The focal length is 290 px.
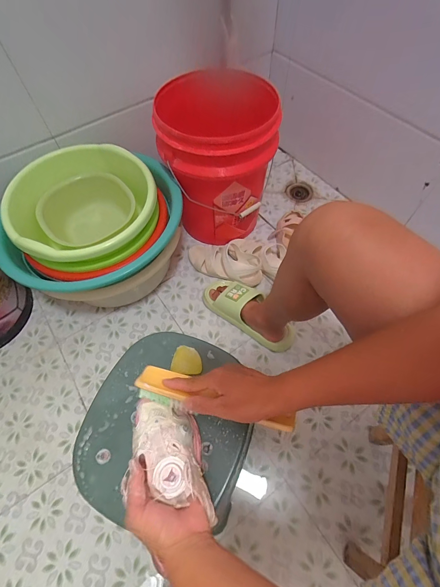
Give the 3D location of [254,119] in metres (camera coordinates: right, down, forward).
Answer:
(0.103, -0.519, 0.859)

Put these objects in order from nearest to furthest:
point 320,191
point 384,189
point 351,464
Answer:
point 351,464 → point 320,191 → point 384,189

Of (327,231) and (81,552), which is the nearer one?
(327,231)

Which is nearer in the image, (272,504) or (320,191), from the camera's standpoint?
(272,504)

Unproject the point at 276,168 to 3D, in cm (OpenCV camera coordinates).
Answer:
(23.4, -51.9, 119.2)

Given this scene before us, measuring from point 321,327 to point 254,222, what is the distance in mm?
398

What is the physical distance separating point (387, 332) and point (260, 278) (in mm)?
582

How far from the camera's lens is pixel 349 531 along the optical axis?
0.590 meters

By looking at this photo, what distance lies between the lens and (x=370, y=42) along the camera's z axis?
1.729 feet

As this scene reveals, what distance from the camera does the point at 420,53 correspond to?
0.530 m

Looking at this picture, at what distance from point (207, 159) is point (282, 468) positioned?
718 millimetres

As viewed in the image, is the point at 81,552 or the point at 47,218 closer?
the point at 81,552

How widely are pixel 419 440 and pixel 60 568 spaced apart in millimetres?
711

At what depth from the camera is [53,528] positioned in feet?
1.977

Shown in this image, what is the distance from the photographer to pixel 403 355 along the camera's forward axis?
10.89 inches

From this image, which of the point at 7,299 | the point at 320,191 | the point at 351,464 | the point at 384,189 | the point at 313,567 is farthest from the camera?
the point at 384,189

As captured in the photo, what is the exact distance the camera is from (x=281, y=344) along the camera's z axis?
2.559 feet

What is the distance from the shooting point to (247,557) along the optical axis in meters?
0.573

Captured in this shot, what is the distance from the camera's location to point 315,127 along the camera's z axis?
3.688ft

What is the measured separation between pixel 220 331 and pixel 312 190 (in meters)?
0.701

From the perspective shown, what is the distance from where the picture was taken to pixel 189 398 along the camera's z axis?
0.365 metres

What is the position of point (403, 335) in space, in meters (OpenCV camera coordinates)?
(0.175, 0.040, 0.274)

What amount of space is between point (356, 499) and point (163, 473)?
1.646 ft
